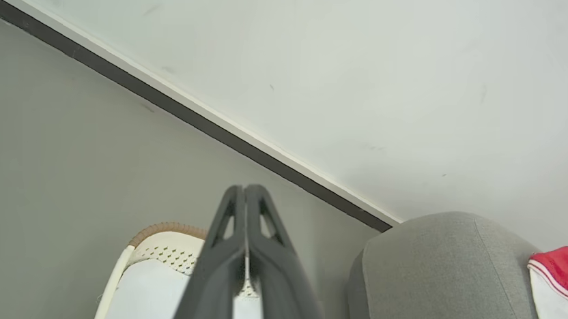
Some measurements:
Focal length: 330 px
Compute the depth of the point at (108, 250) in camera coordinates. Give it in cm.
49.2 cm
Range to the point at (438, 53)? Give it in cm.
66.5 cm
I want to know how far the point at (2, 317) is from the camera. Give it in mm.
357 mm
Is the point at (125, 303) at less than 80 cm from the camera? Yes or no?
yes
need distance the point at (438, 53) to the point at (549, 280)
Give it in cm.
41.8 cm
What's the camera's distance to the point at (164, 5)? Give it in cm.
60.3 cm
